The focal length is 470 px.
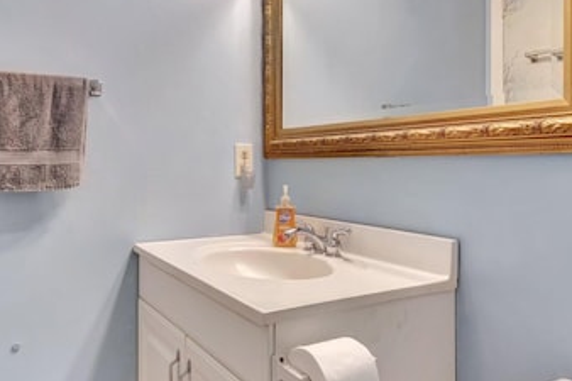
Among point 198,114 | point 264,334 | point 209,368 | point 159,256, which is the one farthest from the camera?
point 198,114

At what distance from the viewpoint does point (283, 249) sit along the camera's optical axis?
1551 mm

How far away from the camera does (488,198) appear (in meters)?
1.09

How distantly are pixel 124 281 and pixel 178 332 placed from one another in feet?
1.23

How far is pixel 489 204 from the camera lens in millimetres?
1087

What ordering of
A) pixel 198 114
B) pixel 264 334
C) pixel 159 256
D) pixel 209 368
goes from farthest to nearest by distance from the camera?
1. pixel 198 114
2. pixel 159 256
3. pixel 209 368
4. pixel 264 334

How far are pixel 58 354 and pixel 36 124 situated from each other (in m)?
0.72

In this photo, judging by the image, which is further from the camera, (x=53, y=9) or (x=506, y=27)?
(x=53, y=9)

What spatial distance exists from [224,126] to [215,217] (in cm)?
34

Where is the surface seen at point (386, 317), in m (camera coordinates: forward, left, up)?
(1.05, -0.22, -0.28)

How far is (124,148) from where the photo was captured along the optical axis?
1509 mm

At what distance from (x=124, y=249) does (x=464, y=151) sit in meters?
1.08

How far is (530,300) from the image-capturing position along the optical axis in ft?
3.34

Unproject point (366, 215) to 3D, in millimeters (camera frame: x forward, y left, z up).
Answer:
(1407, -232, -73)

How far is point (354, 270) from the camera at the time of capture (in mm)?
1265

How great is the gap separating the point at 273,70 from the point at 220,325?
1.03 metres

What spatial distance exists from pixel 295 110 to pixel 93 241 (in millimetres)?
821

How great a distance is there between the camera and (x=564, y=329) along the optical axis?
964 mm

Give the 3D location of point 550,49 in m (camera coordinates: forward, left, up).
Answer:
(0.97, -0.53, 0.28)

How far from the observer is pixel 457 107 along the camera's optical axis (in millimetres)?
1154

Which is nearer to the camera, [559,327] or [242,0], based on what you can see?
[559,327]

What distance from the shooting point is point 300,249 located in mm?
1544

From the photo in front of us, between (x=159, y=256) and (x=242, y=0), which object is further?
(x=242, y=0)
